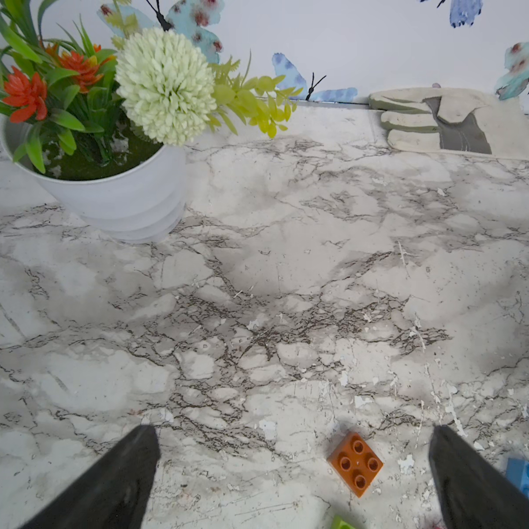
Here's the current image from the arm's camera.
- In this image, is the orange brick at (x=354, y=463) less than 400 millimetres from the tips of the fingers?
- yes
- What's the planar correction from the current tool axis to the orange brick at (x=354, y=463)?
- right: 53 millimetres and down: 151 millimetres
